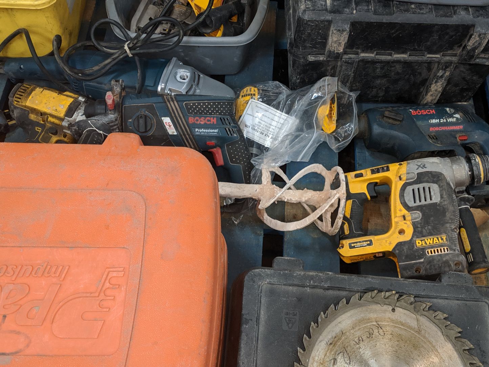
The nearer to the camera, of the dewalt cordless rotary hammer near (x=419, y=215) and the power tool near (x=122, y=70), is the dewalt cordless rotary hammer.
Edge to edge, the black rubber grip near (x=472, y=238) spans 3 cm.
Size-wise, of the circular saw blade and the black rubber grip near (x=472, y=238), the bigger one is the circular saw blade.
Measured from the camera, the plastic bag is 87 cm away.
